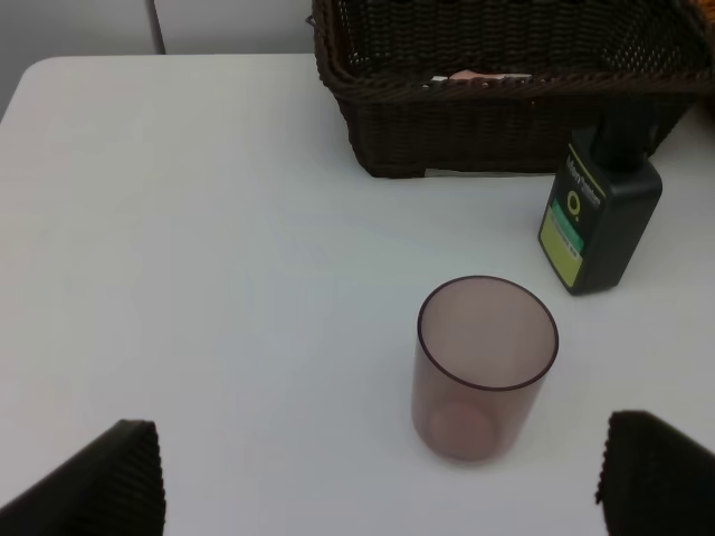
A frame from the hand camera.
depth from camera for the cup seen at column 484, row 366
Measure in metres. 0.396
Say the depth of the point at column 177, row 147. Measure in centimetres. 55.4
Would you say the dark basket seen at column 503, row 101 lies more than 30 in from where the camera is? No.
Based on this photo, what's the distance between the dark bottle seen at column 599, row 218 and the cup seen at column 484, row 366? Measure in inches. 4.4
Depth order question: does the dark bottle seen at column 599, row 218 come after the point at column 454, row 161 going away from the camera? No.
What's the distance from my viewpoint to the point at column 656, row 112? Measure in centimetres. 37.8
